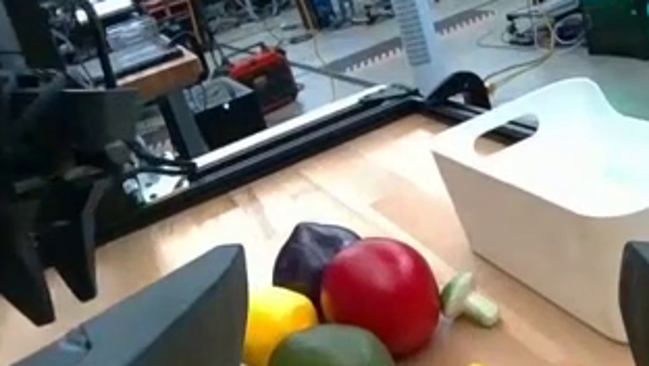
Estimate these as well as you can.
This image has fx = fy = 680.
From the camera, how far is the red apple at [381, 294]?
(1) 0.253 metres (2) 0.375 metres (3) 0.171 metres
=> 2
From the camera, how far is point [377, 323]?
(1) 0.141 metres (2) 0.230 metres (3) 0.611 metres (4) 0.375 metres
=> 4
From the camera, how far is point [475, 317]?
(1) 0.392 metres (2) 0.188 metres
=> 1
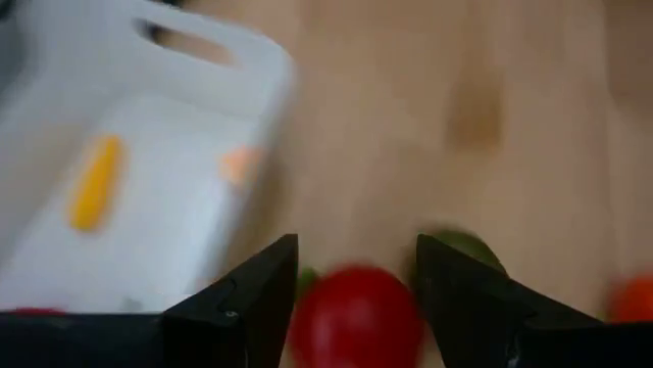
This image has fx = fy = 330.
From the camera, how far is point [514, 86]?
(1) 0.288 metres (2) 0.072 metres (3) 0.036 metres (4) 0.144 metres
=> 1
From the camera, how far is the red apple at [356, 319]?
(1) 0.097 metres (2) 0.149 metres
=> 2
From the camera, how far is point [521, 162]?
(1) 0.418 metres (2) 0.259 metres
=> 2
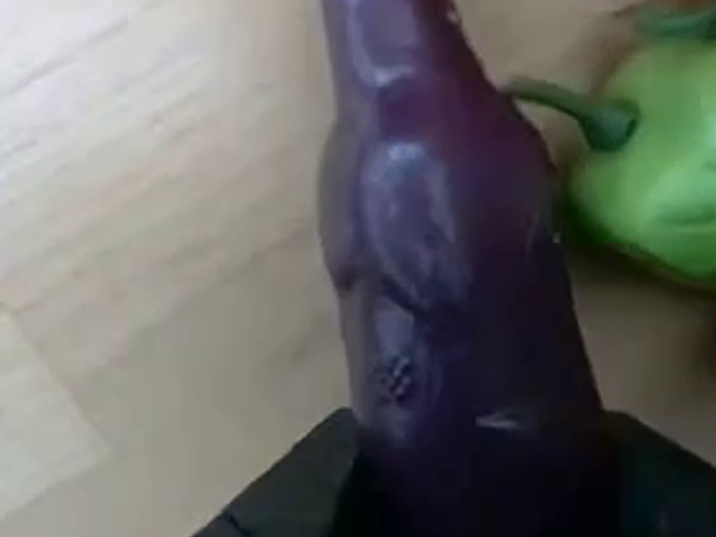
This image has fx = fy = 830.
From the camera, how far is the purple eggplant at [435, 218]?
(1) 0.083 metres (2) 0.162 metres (3) 0.315 metres
=> 1
From the camera, how far is point [474, 67]?
(1) 0.217 metres (2) 0.137 metres (3) 0.087 metres
=> 3
From the camera, how far is point [620, 287]?
(1) 0.113 metres (2) 0.057 metres (3) 0.228 metres (4) 0.028 metres
=> 1
